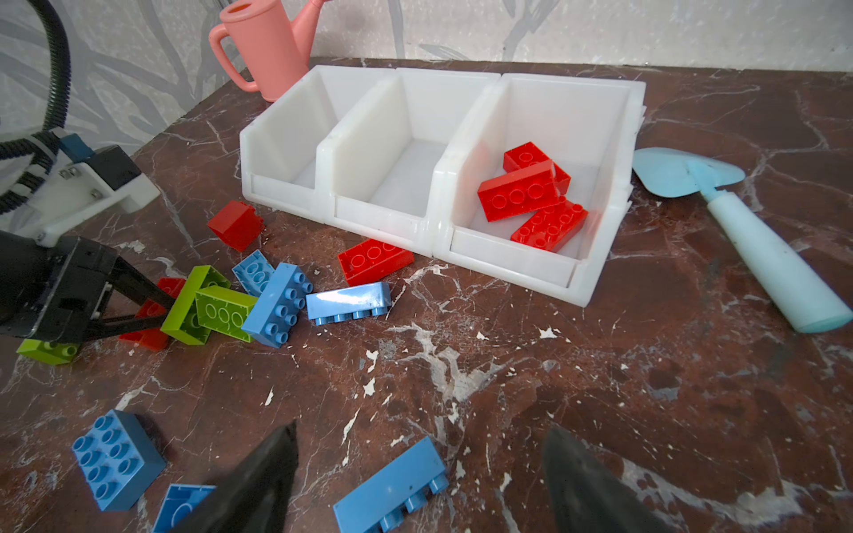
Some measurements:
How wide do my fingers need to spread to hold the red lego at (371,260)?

0.038 meters or so.

